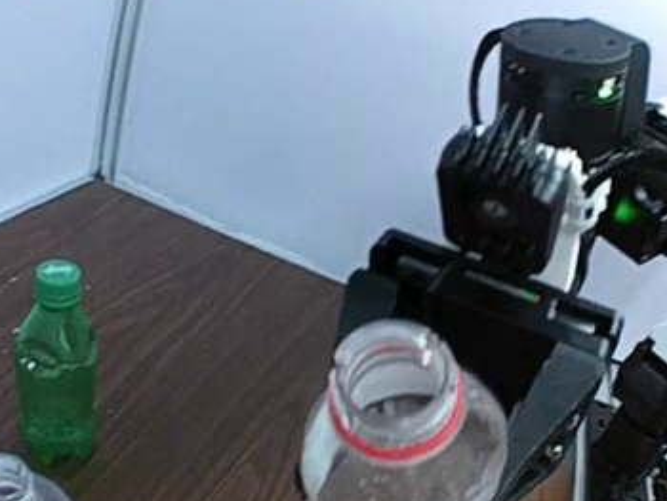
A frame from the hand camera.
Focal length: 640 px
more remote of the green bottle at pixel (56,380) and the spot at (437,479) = green bottle at pixel (56,380)
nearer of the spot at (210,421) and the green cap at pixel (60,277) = green cap at pixel (60,277)
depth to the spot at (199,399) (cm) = 55.4
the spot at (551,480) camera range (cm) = 56.4
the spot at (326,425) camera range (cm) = 15.3
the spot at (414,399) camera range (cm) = 13.8
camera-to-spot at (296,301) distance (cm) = 73.9
